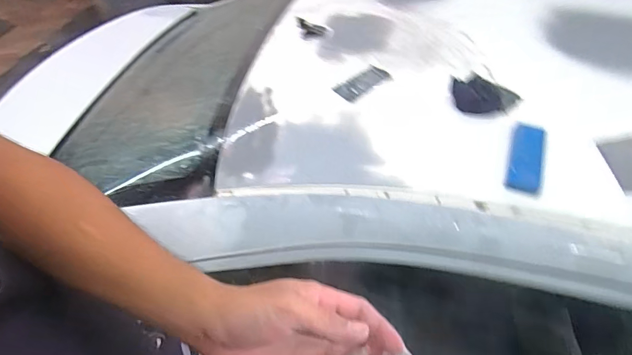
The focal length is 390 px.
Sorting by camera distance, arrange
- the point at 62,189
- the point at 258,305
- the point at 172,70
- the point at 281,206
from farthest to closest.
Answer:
the point at 172,70 > the point at 281,206 > the point at 62,189 > the point at 258,305

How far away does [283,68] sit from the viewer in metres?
0.969

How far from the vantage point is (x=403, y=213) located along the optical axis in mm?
678

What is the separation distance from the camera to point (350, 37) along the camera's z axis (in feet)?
3.323

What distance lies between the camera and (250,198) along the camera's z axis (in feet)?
2.511

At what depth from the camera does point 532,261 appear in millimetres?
630

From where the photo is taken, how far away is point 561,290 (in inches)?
24.40

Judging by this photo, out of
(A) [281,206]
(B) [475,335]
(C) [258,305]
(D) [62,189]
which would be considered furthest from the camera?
(B) [475,335]

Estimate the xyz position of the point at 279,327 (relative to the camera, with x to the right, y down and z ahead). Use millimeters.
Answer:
(-27, 111, 292)

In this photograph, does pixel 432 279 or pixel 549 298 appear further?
pixel 432 279

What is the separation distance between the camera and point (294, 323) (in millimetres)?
292

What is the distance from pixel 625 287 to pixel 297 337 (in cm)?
55.9

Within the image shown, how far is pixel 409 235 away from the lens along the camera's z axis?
66.8cm

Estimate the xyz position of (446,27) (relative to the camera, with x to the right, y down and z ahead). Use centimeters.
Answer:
(31.1, -35.9, 94.4)

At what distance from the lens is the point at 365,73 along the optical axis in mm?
882

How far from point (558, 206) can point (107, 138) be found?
1025 mm

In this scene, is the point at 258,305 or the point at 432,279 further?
the point at 432,279

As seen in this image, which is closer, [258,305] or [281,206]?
[258,305]

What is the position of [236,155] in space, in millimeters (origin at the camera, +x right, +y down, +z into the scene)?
(-166, -46, 830)

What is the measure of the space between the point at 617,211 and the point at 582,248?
0.087 metres

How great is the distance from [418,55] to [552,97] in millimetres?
294

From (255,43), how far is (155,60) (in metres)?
0.431

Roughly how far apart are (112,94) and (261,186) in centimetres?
76.6
